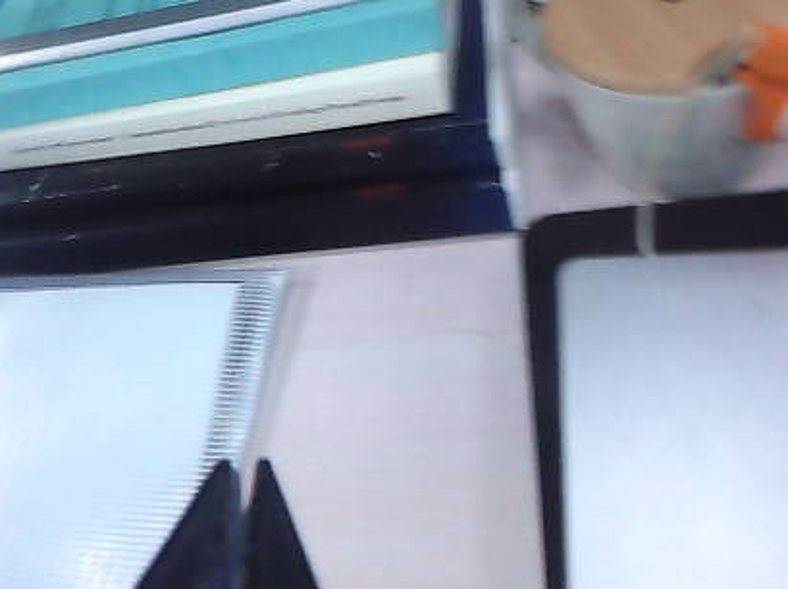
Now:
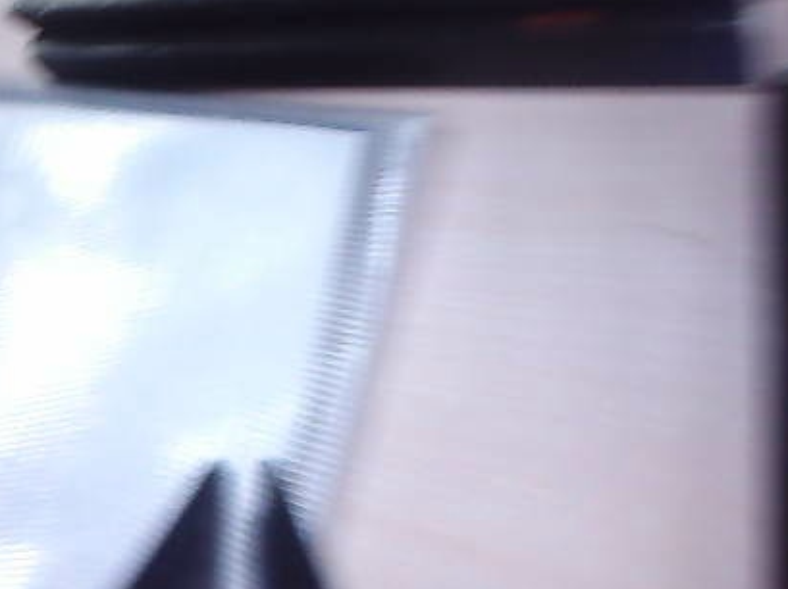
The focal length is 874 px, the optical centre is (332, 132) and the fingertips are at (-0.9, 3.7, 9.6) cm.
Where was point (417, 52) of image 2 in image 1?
[276, 220]
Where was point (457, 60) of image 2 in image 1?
[306, 225]
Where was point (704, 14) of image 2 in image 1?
[476, 179]
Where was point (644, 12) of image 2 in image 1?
[438, 181]
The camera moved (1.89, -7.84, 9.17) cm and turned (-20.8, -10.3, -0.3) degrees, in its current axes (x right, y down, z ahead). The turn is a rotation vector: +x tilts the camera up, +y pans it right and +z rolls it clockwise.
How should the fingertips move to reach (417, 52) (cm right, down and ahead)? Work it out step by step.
In image 1: (276, 220)
Lens distortion: small
Without the rotation = (276, 220) rotated by (20.8, 10.3, 0.3) degrees = (437, -104)
Disparity in y = -104 - 52 = -156 px
Pixels from centre = -104 - 132 = -236 px
Depth = (focal length * move down - pixels from centre * move ahead) / disparity = (874 * (-7.84) - (-236) * 9.17) / (-156) = (-6852.16 - (-2164.12)) / (-156) = -4688.04 / (-156) = 30.1 cm
Right of the camera = (x - centre x) * depth / focal length = (417 - 332) * 30.1 / 874 = 2.9 cm
Down from the camera = (y - centre y) * depth / focal length = (52 - 132) * 30.1 / 874 = -2.8 cm
From the fingertips = (right, down, depth) - fingertips = (2.9, -2.8, 30.1) - (-0.9, 3.7, 9.6) = (3.8, -6.5, 20.5) cm
Would the fingertips close on that exact spot? no
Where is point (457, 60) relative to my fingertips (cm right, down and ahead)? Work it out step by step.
In image 1: (306, 225)
Lens distortion: small
Without the rotation = (306, 225) rotated by (20.8, 10.3, 0.3) degrees = (468, -99)
Disparity in y = -99 - 60 = -159 px
Pixels from centre = -99 - 132 = -231 px
Depth = (focal length * move down - pixels from centre * move ahead) / disparity = (874 * (-7.84) - (-231) * 9.17) / (-159) = (-6852.16 - (-2118.27)) / (-159) = -4733.89 / (-159) = 29.8 cm
Right of the camera = (x - centre x) * depth / focal length = (457 - 332) * 29.8 / 874 = 4.3 cm
Down from the camera = (y - centre y) * depth / focal length = (60 - 132) * 29.8 / 874 = -2.5 cm
From the fingertips = (right, down, depth) - fingertips = (4.3, -2.5, 29.8) - (-0.9, 3.7, 9.6) = (5.2, -6.2, 20.2) cm
Would the fingertips close on that exact spot? no
